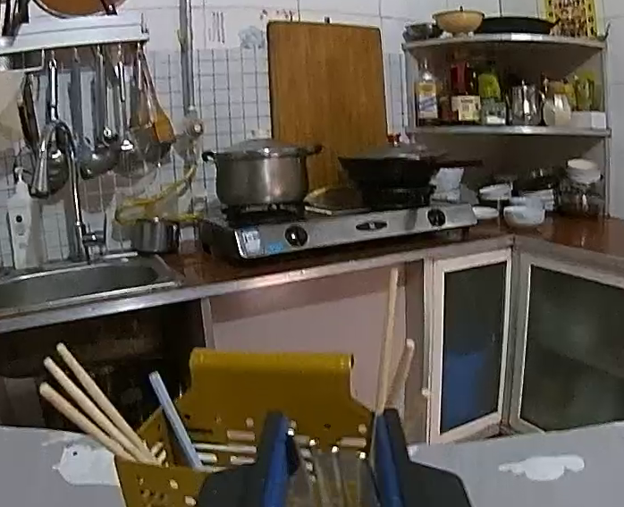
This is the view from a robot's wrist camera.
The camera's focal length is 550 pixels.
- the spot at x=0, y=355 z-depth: 1.06 meters
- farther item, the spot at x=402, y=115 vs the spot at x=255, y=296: the spot at x=402, y=115
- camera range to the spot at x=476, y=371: 1.56 meters
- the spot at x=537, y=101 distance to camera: 1.76 meters
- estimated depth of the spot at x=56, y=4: 1.38 meters
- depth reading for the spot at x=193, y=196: 1.67 meters
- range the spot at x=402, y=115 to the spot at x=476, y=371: 0.96 meters
